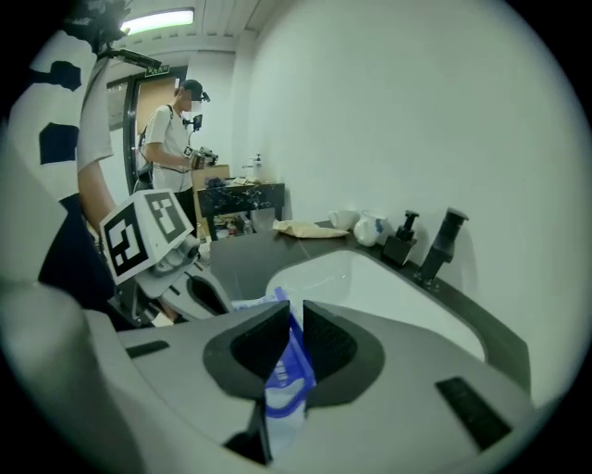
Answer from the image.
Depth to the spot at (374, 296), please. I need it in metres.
0.321 metres

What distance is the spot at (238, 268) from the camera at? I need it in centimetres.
28.4 centimetres

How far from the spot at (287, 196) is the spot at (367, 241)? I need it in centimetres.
60.8 centimetres

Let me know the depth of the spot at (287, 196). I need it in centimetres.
86.5 centimetres

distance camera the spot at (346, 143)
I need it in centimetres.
43.3 centimetres

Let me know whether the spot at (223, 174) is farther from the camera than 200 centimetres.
no

